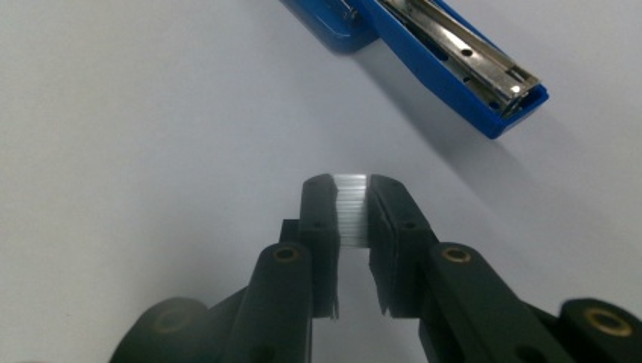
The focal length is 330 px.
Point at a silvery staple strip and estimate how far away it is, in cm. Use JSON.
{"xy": [352, 206], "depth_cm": 9.4}
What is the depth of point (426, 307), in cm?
7.1
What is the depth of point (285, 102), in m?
0.163
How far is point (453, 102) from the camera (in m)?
0.131
